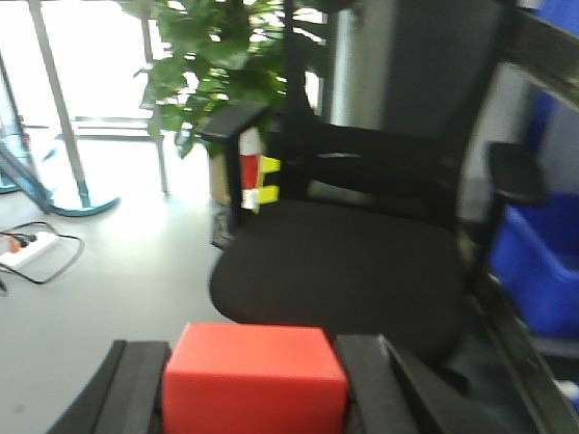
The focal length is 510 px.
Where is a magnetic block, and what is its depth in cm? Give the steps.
Location: (254, 394)
Opposite edges: (163, 411), (343, 411)
Apparent span = 343 − 163 = 180 px
Physical span ≈ 3.1 cm
Distance = focal length × physical span ÷ apparent span = 510 × 3.1 ÷ 180 = 8.8 cm
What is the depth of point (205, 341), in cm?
9.7
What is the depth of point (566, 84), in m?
0.852
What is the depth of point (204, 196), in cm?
219.4
